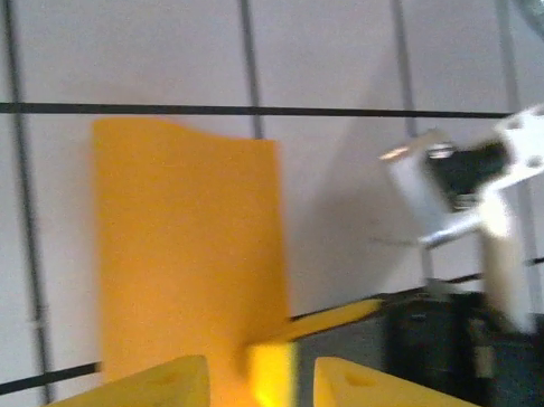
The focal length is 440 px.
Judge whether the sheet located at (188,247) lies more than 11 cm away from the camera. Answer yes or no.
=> Yes.
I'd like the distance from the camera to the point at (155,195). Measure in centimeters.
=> 18.2 cm.
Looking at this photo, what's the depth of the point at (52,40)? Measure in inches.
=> 6.6 in.
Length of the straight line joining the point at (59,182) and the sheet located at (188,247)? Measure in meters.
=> 0.057 m.
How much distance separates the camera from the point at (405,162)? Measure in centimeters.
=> 16.0 cm.
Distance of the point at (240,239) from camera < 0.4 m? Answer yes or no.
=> Yes.
